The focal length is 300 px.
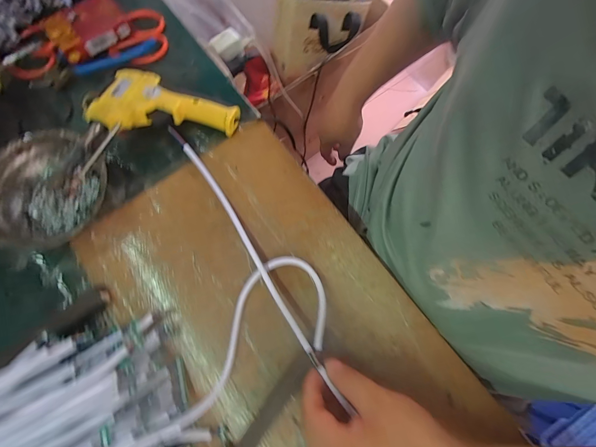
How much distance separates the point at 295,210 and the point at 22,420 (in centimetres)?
30.6

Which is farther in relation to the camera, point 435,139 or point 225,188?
point 225,188

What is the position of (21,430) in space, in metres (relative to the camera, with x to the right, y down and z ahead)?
(-0.233, 0.174, 0.250)

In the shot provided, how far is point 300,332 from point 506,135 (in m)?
0.232

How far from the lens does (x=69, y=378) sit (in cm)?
26.1

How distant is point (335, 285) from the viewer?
318 mm

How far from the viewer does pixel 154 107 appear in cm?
33.7

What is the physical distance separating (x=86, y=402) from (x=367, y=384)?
0.243 metres

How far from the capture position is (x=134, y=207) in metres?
0.339

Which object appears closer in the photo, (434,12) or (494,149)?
(494,149)

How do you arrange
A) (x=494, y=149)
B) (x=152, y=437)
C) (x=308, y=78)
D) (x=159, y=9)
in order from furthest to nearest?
(x=308, y=78)
(x=159, y=9)
(x=152, y=437)
(x=494, y=149)

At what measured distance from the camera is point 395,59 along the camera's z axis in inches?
16.32

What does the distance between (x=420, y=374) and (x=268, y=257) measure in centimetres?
19.3

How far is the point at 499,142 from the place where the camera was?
21.4cm

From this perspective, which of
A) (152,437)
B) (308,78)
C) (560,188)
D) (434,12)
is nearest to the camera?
(560,188)

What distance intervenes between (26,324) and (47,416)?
99 mm

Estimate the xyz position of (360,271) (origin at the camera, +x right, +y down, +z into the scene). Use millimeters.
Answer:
(68, 52, 321)

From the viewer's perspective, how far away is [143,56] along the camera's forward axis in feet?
1.238

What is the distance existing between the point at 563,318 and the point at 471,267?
66 mm

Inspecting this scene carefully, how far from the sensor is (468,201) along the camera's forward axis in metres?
0.243

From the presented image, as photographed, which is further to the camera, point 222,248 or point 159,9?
point 159,9

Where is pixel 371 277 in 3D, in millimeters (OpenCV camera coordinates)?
(79, 58, 319)

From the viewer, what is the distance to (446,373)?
296 millimetres
